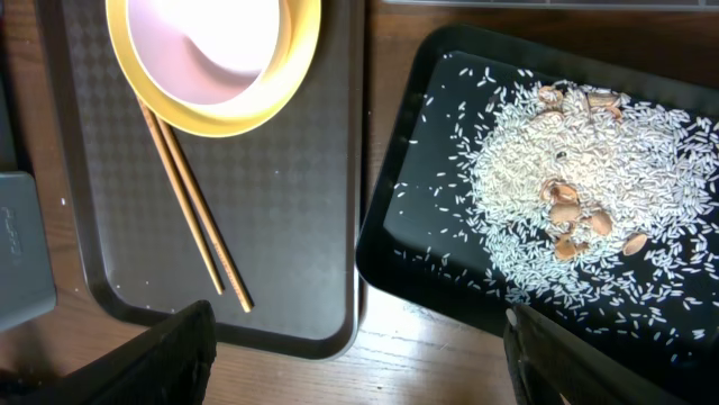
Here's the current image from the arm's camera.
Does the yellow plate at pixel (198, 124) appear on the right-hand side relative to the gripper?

no

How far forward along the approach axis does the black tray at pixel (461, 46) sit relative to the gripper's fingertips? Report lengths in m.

0.199 m

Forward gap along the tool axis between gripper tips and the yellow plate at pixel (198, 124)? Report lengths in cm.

23.2 cm

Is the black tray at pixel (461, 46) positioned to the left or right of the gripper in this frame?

right

